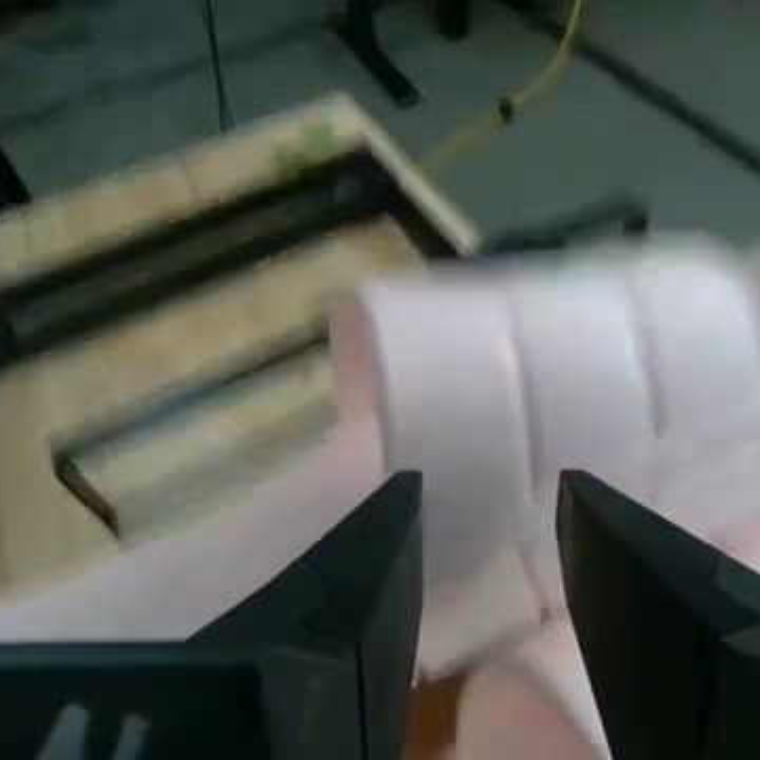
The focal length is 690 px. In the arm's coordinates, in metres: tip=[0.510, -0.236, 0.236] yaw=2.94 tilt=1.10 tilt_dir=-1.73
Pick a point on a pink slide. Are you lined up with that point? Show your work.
Pink slide: at (514, 372)
Going straight down, the gripper lands: below the picture
Gap right in the picture: about 0.004 m
Gap up in the picture: about 0.035 m
Picture right, in the arm's axes = (cos(yaw), sin(yaw)) = (cos(2.94), sin(2.94)) = (-0.980, 0.200)
Picture up, in the arm's axes = (-sin(yaw), cos(yaw)) = (-0.200, -0.980)
Move = gap right * picture right + gap up * picture up = 0.004 * (-0.980, 0.200) + 0.035 * (-0.200, -0.980) = (-0.011, -0.034) m
Goal = tip + move = (0.510, -0.236) + (-0.011, -0.034) = (0.499, -0.270) m
Length of the move = sqrt((-0.011)^2 + (-0.034)^2) = 0.036 m
Lined up (within 0.02 m)? 0.036 >= 0.02, so no
